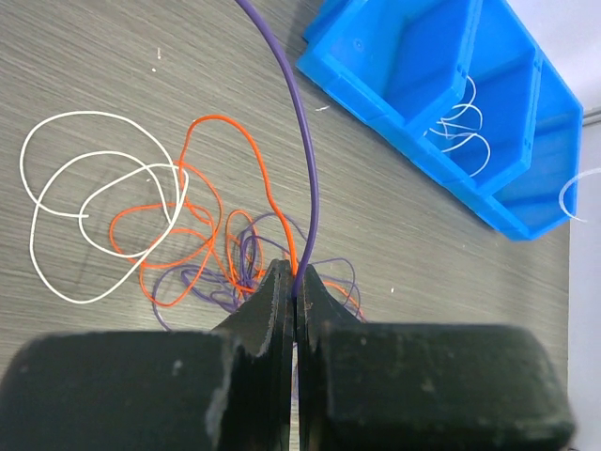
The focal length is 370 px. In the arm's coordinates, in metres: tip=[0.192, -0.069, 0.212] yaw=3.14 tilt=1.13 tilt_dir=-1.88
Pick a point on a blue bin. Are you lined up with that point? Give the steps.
Blue bin: at (413, 56)
Spot straight below the gripper: (165, 280)
Offset right in the image ≈ 0.287 m
Offset up in the image ≈ 0.292 m
Image right, in the arm's axes = (cos(yaw), sin(yaw)) = (cos(3.14), sin(3.14)) = (-1.000, 0.002)
Image up, in the arm's axes = (-sin(yaw), cos(yaw)) = (-0.002, -1.000)
Move = offset right * image right + offset up * image up = 0.287 * (-1.000, 0.002) + 0.292 * (-0.002, -1.000) = (-0.288, -0.291) m
Target = tip + move = (0.192, -0.069) + (-0.288, -0.291) = (-0.096, -0.360) m
Distance to move = sqrt((-0.288)^2 + (-0.291)^2) = 0.409 m
Lined up (within 0.02 m)? 0.409 >= 0.02, so no
